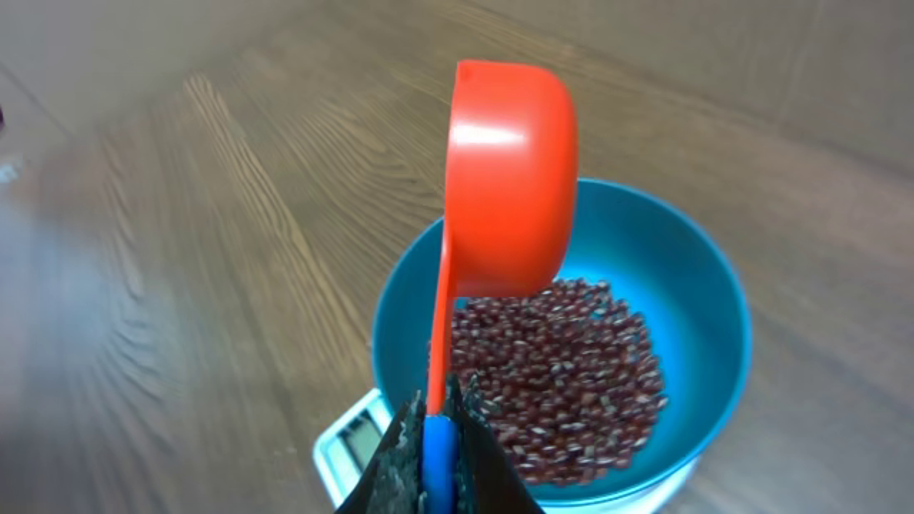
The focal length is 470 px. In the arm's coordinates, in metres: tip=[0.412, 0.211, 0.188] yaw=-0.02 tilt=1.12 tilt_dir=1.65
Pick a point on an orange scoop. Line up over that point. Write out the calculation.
Orange scoop: at (511, 140)
Where the gripper would land: (452, 425)
Offset right in the image ~ 0.019 m
Offset up in the image ~ 0.049 m
Image right, in the arm's axes = (cos(yaw), sin(yaw)) = (cos(-0.02), sin(-0.02)) = (1.000, -0.020)
Image up, in the arm's axes = (-sin(yaw), cos(yaw)) = (0.020, 1.000)
Move = offset right * image right + offset up * image up = 0.019 * (1.000, -0.020) + 0.049 * (0.020, 1.000) = (0.020, 0.049) m
Goal = tip + move = (0.412, 0.211) + (0.020, 0.049) = (0.432, 0.260) m
Length of the move = sqrt(0.020**2 + 0.049**2) = 0.053 m
Lined up before moving (within 0.02 m)? 0.053 >= 0.02, so no
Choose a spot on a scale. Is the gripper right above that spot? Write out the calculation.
Scale: at (347, 443)
Where the gripper would land: (452, 425)
Offset right in the image ~ -0.105 m
Offset up in the image ~ 0.057 m (measured in the arm's xy plane; from this camera angle, the point appears below the landing spot)
Image right, in the arm's axes = (cos(yaw), sin(yaw)) = (cos(-0.02), sin(-0.02)) = (1.000, -0.020)
Image up, in the arm's axes = (-sin(yaw), cos(yaw)) = (0.020, 1.000)
Move = offset right * image right + offset up * image up = -0.105 * (1.000, -0.020) + 0.057 * (0.020, 1.000) = (-0.104, 0.059) m
Goal = tip + move = (0.412, 0.211) + (-0.104, 0.059) = (0.308, 0.270) m
Length of the move = sqrt((-0.104)**2 + 0.059**2) = 0.120 m
Lined up (within 0.02 m)? 0.120 >= 0.02, so no
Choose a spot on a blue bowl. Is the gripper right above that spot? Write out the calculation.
Blue bowl: at (639, 247)
Where the gripper would land: (452, 425)
Offset right in the image ~ 0.080 m
Offset up in the image ~ 0.133 m
Image right, in the arm's axes = (cos(yaw), sin(yaw)) = (cos(-0.02), sin(-0.02)) = (1.000, -0.020)
Image up, in the arm's axes = (-sin(yaw), cos(yaw)) = (0.020, 1.000)
Move = offset right * image right + offset up * image up = 0.080 * (1.000, -0.020) + 0.133 * (0.020, 1.000) = (0.083, 0.131) m
Goal = tip + move = (0.412, 0.211) + (0.083, 0.131) = (0.495, 0.342) m
Length of the move = sqrt(0.083**2 + 0.131**2) = 0.155 m
Lined up (within 0.02 m)? 0.155 >= 0.02, so no
